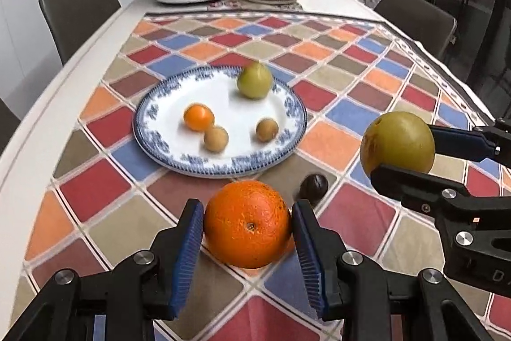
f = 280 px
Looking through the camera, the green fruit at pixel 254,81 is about 13.9 in away.
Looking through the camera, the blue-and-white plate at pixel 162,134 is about 12.4 in away.
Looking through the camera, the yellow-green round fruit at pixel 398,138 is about 5.4 in away.
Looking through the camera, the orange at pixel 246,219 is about 4.4 in away.
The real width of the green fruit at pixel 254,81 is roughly 1.7 in.
